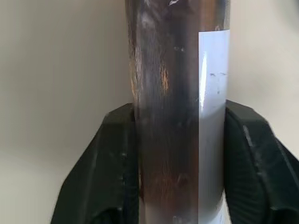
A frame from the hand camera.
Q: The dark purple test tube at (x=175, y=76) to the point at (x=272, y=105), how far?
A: 1.9 inches
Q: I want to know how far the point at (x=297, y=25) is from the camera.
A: 3.8 inches
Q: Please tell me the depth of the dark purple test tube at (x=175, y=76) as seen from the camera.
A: 2.9 inches
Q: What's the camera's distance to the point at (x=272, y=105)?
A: 4.1 inches
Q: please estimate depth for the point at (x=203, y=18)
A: 2.7 inches
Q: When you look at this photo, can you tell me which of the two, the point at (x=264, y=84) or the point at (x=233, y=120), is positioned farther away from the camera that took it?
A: the point at (x=264, y=84)
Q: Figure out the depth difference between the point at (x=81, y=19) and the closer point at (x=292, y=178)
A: 1.2 inches
